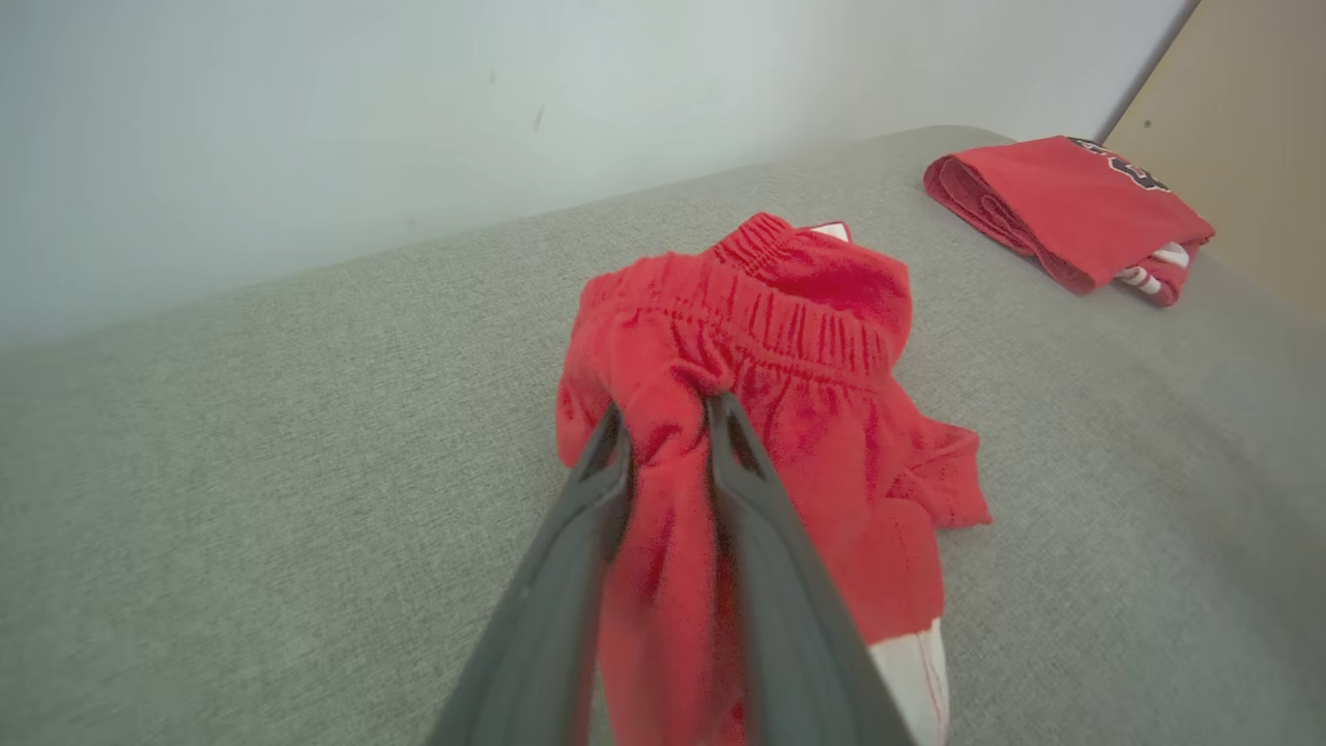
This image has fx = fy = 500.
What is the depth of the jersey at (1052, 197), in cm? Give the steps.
True size ~ 16.3 cm
Opposite edges: (972, 149), (1187, 278)
Size in pixels = sqrt((1187 - 972)**2 + (278 - 149)**2) = 251 px
Depth = focal length * true size / size in pixels = 500 * 16.3 / 251 = 32.5 cm
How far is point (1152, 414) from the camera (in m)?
0.280
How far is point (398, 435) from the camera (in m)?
0.202
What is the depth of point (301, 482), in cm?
18.3
